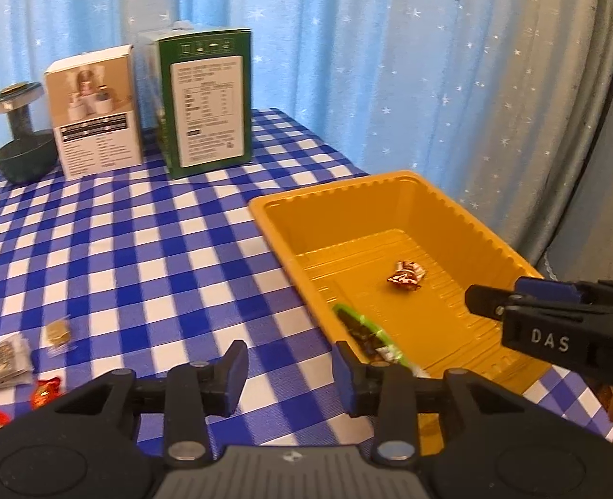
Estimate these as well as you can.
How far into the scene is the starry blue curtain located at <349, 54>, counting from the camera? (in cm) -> 73.1
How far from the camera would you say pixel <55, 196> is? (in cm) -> 43.5
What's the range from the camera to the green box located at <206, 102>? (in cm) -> 43.2
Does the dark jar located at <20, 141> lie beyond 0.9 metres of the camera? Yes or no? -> No.
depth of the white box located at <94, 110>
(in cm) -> 43.0
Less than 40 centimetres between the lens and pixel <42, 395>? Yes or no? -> Yes.
